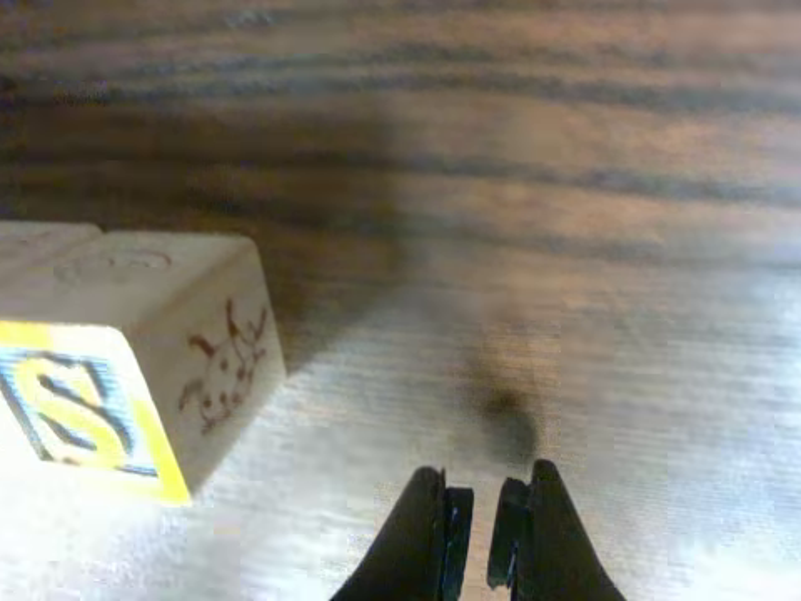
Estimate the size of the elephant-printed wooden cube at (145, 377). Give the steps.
Physical size ≈ 4.2 cm
Edges: (79, 247), (199, 483)
Apparent size = √((199 - 79)² + (483 - 247)²) = 265 px
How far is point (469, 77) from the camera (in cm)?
7.1
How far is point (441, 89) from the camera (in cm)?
7.2
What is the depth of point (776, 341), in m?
0.079
